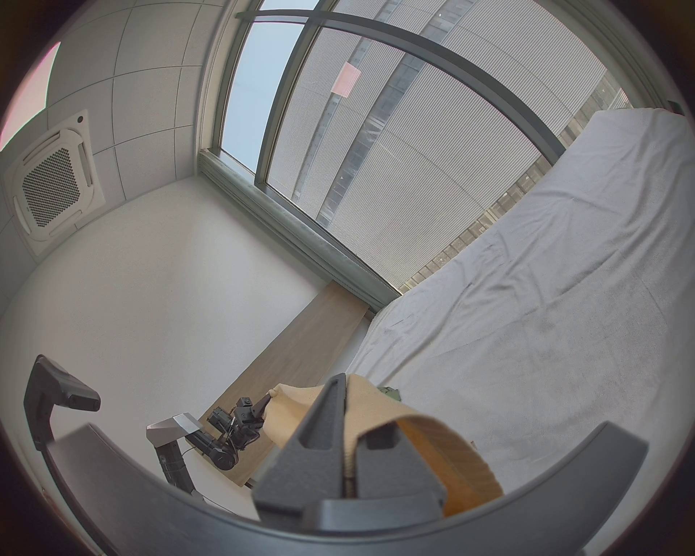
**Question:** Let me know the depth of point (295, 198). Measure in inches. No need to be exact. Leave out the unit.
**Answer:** 62

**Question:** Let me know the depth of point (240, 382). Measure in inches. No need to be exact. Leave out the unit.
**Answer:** 35

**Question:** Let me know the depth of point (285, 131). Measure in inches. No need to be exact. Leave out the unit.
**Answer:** 49

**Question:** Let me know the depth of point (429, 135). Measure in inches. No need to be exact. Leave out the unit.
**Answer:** 33

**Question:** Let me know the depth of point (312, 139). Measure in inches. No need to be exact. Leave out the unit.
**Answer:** 47

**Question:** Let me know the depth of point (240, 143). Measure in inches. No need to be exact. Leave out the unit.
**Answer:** 59

